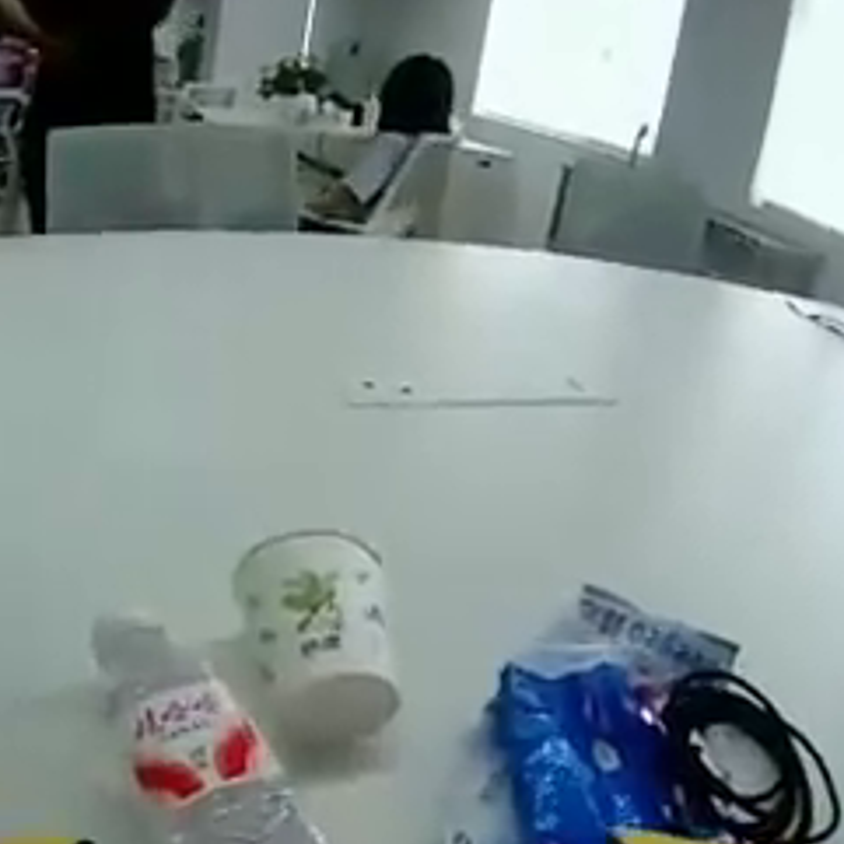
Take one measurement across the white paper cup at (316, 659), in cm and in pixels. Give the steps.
Real size ≈ 9.7 cm
Endpoints: (301, 535), (327, 747)
Size in pixels = √((327 - 301)² + (747 - 535)²) = 214 px
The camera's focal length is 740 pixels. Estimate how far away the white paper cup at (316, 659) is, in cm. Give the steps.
Depth = focal length · real size / size in pixels = 740 · 9.7 / 214 = 33.5 cm
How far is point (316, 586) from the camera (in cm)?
32.2
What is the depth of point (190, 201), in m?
1.138
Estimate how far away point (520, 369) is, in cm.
74.3
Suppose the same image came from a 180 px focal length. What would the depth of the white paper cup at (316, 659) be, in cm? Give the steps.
Depth = focal length · real size / size in pixels = 180 · 9.7 / 214 = 8.2 cm
